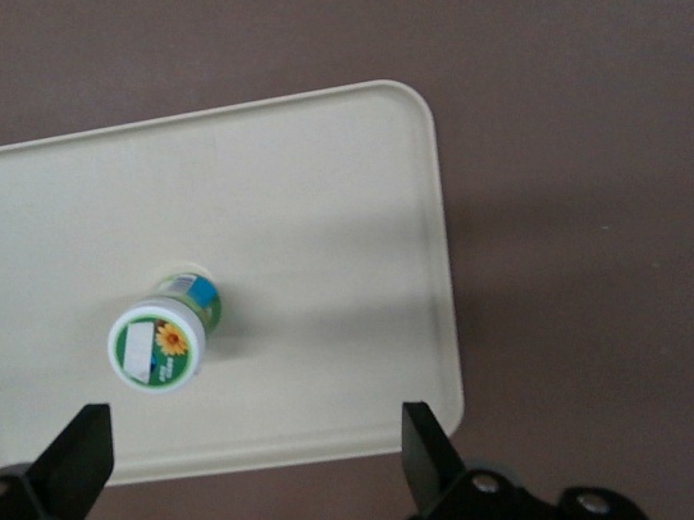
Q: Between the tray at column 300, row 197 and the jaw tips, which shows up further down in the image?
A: the jaw tips
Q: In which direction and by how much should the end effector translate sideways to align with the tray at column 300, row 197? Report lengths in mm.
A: 16 mm to the right
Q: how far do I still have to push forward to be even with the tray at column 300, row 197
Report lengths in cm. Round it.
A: 20 cm
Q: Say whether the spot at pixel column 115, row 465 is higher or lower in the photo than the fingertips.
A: lower
